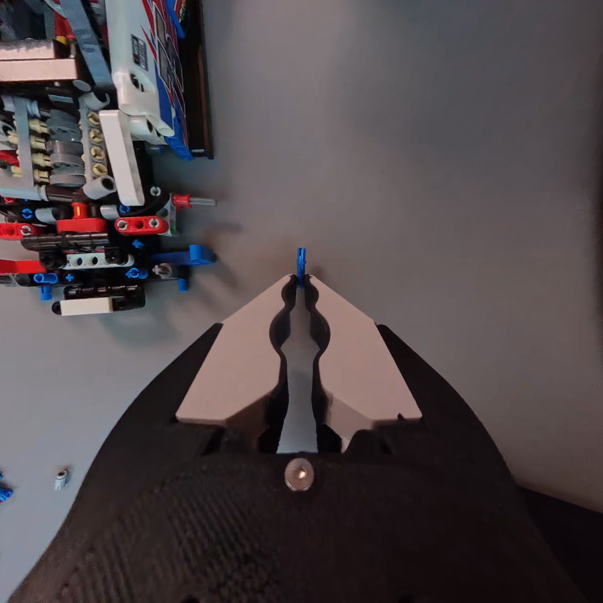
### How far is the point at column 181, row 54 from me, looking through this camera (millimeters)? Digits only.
145

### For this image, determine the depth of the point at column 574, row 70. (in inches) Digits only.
6

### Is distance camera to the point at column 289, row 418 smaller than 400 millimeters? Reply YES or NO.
YES.

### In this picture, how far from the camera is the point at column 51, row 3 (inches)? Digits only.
4

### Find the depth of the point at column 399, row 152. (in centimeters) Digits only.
16

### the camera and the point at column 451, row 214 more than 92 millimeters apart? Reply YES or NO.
YES.

